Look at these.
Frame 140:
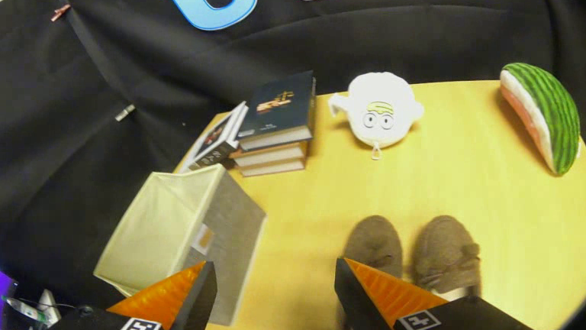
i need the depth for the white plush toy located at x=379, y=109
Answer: 45.4 cm.
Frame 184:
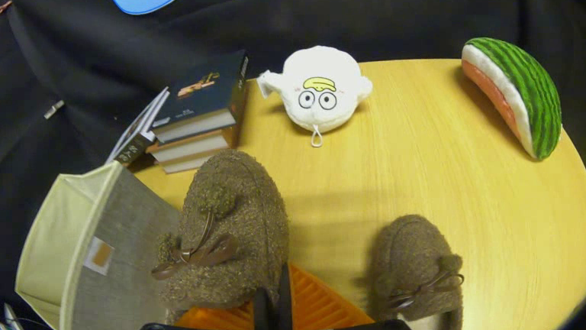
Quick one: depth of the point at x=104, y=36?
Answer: 56.5 cm.
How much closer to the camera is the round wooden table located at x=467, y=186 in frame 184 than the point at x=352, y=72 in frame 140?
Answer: 47.0 cm.
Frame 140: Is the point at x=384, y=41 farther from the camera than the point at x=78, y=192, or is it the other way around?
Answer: The point at x=78, y=192.
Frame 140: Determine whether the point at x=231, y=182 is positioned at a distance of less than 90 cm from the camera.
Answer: Yes.
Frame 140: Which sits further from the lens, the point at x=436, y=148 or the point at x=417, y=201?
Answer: The point at x=436, y=148.
